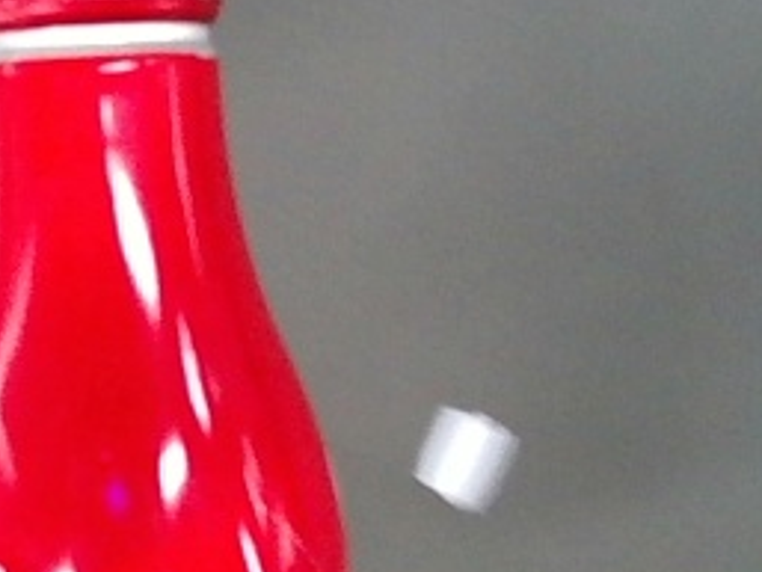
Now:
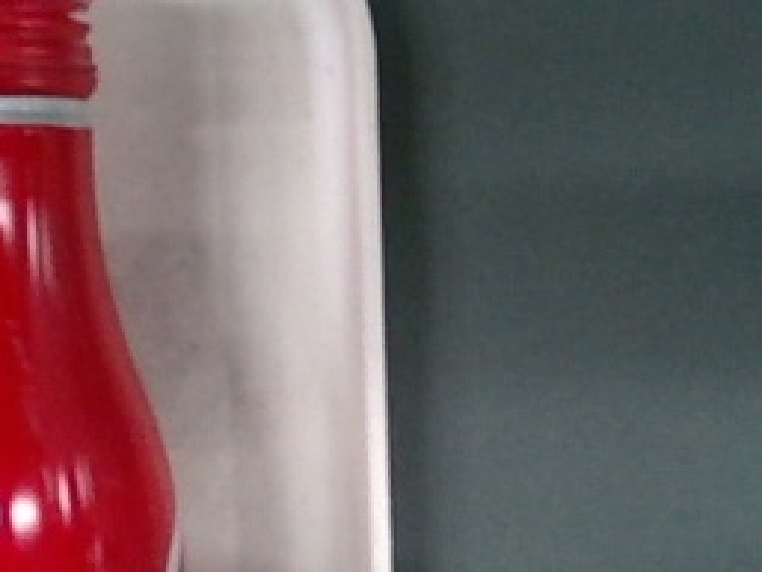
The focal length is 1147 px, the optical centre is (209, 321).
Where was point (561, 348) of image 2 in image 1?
out of view
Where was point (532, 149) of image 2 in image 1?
out of view
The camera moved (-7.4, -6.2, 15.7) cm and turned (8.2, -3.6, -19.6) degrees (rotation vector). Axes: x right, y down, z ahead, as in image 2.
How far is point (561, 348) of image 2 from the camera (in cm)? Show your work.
Same point in image 1: out of view, so can't triangulate
Estimated depth ~ 18.2 cm
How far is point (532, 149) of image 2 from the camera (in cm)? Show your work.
Same point in image 1: out of view, so can't triangulate
Estimated depth ~ 17.8 cm
